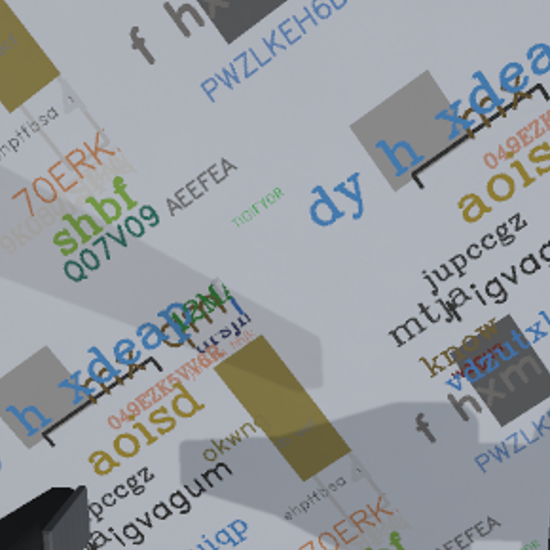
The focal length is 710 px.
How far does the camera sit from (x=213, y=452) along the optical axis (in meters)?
0.147

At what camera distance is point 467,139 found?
12.7cm

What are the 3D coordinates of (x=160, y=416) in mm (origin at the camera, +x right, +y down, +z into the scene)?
(-23, 28, 147)

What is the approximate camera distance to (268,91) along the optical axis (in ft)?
0.427

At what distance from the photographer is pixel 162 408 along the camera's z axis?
14.6 centimetres

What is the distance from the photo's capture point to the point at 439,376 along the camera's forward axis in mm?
138

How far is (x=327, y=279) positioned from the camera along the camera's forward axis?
0.136 m

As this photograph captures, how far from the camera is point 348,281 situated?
13.6 centimetres

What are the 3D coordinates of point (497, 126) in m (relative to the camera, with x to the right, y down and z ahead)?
(0.041, -0.027, 0.126)

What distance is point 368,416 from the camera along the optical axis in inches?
5.57

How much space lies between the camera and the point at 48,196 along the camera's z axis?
140 millimetres
